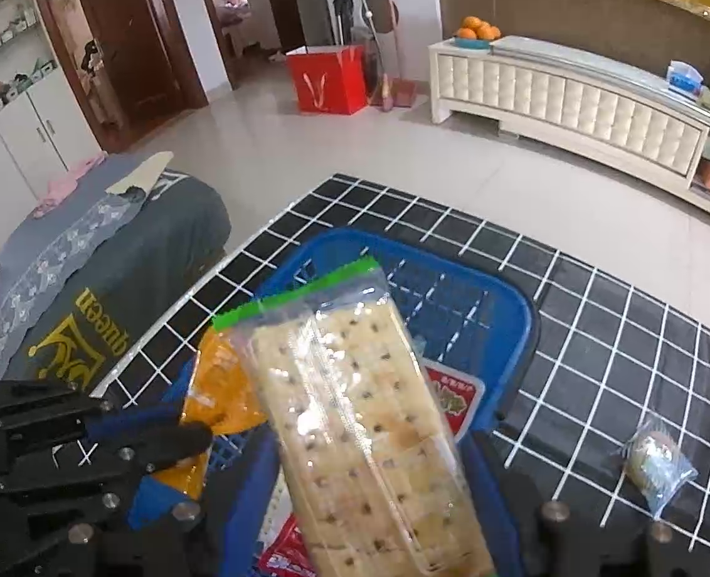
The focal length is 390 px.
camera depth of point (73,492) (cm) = 10.0
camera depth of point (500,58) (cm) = 121.1
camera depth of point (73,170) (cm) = 95.0
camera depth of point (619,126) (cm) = 107.8
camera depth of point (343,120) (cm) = 179.3
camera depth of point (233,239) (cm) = 128.7
